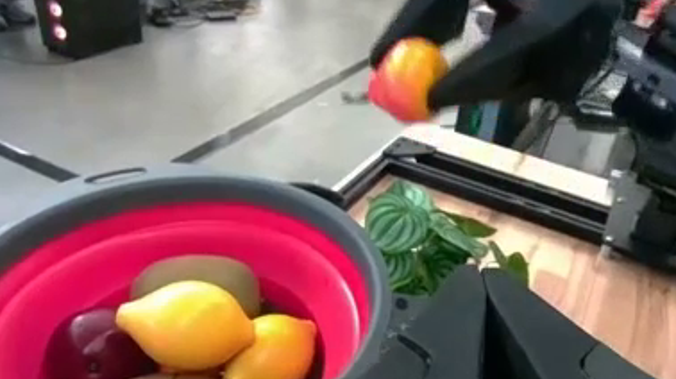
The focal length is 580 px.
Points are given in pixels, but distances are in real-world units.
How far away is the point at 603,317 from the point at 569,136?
7.371 feet

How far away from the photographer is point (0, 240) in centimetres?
30.8

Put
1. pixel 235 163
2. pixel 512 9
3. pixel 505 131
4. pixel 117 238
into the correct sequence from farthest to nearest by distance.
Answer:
pixel 235 163
pixel 505 131
pixel 117 238
pixel 512 9

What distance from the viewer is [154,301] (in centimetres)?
29.1

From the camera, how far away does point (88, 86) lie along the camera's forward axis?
3.07m

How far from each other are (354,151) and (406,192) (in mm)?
2164

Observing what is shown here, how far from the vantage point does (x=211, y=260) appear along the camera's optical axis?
1.139ft

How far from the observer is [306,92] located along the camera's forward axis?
3.20m

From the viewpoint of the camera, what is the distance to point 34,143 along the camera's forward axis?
255.2 centimetres

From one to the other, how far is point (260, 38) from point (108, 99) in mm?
1217

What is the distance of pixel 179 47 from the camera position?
3.62m

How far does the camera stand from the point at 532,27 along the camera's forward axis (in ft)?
0.72

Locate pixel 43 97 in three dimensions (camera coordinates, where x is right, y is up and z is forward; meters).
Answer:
(-1.346, 0.426, 2.932)

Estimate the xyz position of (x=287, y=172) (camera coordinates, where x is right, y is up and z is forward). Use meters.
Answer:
(-0.201, 0.069, 2.468)

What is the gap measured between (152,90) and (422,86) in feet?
10.01

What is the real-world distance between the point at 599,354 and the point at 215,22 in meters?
4.25

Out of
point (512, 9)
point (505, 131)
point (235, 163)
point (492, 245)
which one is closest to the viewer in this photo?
point (512, 9)

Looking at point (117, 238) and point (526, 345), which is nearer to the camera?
point (526, 345)

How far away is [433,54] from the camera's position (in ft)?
0.70

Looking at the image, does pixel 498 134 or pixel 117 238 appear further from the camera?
pixel 498 134

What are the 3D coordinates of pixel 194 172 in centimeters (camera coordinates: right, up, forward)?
(-8.6, 1.0, 37.1)

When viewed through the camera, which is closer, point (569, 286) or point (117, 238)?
point (117, 238)

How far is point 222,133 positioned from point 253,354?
2.50 m
